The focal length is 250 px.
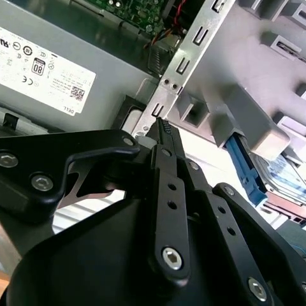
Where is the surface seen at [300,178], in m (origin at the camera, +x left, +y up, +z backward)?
(-0.189, -0.033, -0.327)

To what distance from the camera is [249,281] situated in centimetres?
6.6

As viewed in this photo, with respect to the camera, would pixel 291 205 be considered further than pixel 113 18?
No

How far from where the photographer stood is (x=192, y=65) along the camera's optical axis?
174 millimetres

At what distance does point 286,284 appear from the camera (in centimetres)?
8.0

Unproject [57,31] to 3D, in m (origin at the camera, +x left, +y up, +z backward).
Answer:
(0.068, 0.086, -0.176)

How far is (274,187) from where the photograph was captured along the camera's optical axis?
26.4 cm

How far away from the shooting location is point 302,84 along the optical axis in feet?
1.129

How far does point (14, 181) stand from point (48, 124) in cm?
15.7

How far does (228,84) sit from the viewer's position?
1.141ft

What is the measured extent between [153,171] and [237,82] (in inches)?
11.40

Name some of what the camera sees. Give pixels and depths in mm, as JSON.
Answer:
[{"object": "power supply", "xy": [38, 64], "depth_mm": 188}]

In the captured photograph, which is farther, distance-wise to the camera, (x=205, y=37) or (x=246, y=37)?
(x=246, y=37)

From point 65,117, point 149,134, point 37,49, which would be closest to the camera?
point 149,134

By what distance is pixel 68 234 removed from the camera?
66mm

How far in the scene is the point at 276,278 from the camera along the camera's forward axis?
0.084 meters

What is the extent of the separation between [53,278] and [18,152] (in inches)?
1.69

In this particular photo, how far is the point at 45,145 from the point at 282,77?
1.129ft
